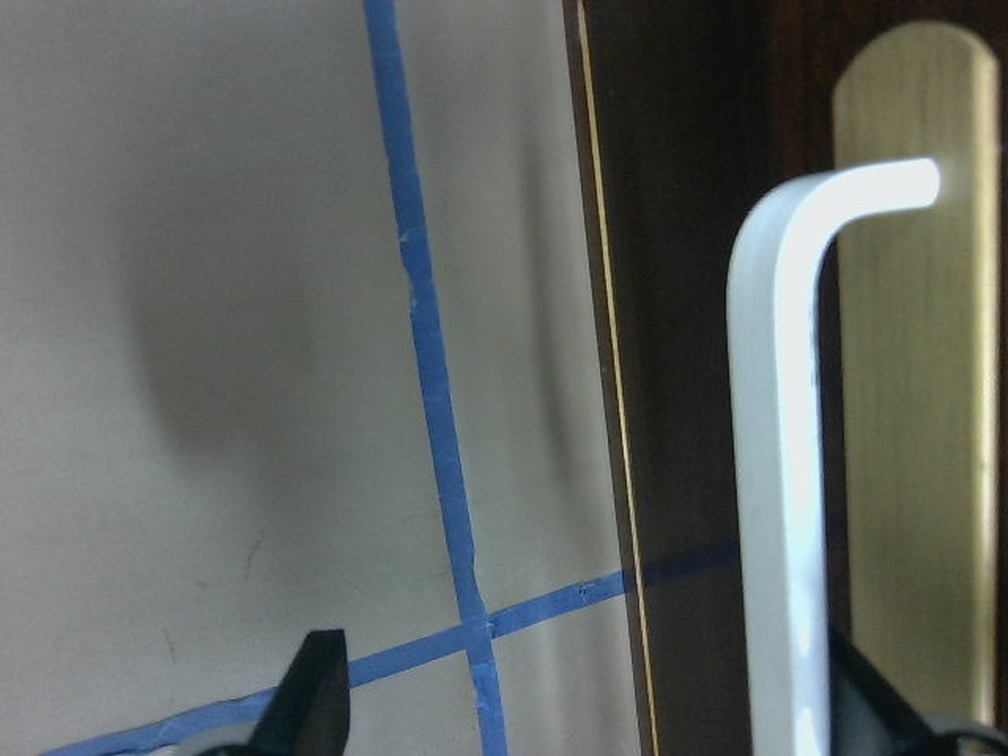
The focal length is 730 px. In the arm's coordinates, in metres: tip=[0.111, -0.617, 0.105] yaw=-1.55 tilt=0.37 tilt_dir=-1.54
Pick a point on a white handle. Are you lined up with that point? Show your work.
White handle: pixel (778, 473)
Where the gripper would land: (436, 513)
Gap right in the image ≈ 0.023 m
Gap up in the image ≈ 0.044 m
Image right, in the arm's axes = (cos(yaw), sin(yaw)) = (cos(-1.55), sin(-1.55)) = (0.021, -1.000)
Image up, in the arm's axes = (-sin(yaw), cos(yaw)) = (1.000, 0.021)
Move = gap right * image right + gap up * image up = 0.023 * (0.021, -1.000) + 0.044 * (1.000, 0.021) = (0.044, -0.022) m
New position = tip + move = (0.111, -0.617) + (0.044, -0.022) = (0.155, -0.639) m
Distance to move = sqrt(0.044^2 + (-0.022)^2) = 0.049 m
Lined up (within 0.02 m)? 0.049 >= 0.02, so no
